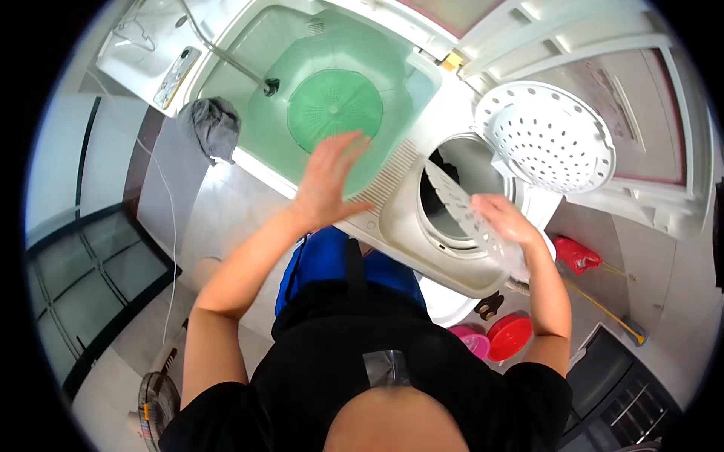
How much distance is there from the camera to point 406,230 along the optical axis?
0.422 metres

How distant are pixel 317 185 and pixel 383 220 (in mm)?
155

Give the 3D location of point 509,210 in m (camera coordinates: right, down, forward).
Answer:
(0.197, -0.036, 0.305)

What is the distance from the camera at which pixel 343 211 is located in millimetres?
320

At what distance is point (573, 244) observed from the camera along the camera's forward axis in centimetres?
90.8

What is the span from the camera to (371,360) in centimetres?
19.0

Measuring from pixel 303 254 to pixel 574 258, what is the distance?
4.126 ft

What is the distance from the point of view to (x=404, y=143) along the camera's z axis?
0.366 m

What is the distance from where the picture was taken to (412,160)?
373 mm

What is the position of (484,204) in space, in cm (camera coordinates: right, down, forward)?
(15.5, -4.5, 31.1)

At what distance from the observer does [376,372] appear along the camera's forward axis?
186 millimetres

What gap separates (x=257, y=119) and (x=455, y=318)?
1254 mm

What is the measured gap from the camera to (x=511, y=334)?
5.733ft

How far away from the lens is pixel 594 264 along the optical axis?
859mm

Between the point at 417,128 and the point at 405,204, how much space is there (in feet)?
0.450

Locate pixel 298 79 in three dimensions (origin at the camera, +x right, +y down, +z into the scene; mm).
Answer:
(-290, -564, 663)

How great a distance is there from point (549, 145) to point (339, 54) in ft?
2.577
